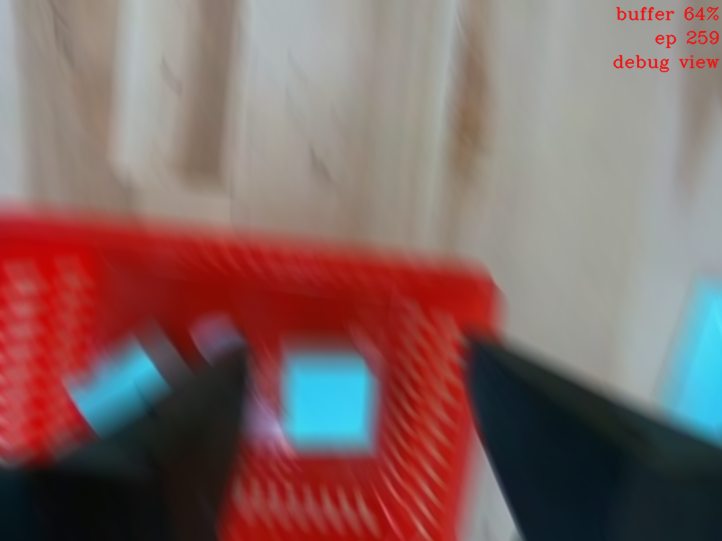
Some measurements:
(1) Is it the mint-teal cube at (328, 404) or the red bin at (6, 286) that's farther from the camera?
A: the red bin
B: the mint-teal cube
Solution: B: the mint-teal cube
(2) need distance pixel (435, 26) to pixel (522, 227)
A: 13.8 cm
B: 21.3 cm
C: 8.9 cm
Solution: C: 8.9 cm
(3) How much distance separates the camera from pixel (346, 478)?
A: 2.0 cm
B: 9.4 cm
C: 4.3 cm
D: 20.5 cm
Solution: D: 20.5 cm
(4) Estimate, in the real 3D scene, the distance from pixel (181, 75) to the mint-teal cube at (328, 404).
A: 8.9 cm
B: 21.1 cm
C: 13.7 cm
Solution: C: 13.7 cm
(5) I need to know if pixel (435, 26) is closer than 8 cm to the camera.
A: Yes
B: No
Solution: B: No
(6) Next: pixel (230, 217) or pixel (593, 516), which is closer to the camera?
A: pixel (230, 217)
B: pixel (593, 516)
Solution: B: pixel (593, 516)
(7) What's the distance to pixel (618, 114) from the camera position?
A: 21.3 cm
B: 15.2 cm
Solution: A: 21.3 cm
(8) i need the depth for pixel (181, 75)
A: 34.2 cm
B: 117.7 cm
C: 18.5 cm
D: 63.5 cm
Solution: C: 18.5 cm
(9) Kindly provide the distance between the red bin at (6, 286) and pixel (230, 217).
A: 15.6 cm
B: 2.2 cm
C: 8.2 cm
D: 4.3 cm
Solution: C: 8.2 cm
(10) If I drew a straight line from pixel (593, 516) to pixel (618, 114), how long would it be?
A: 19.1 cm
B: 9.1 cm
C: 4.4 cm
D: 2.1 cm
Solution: A: 19.1 cm
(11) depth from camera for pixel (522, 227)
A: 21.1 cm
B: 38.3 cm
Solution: A: 21.1 cm
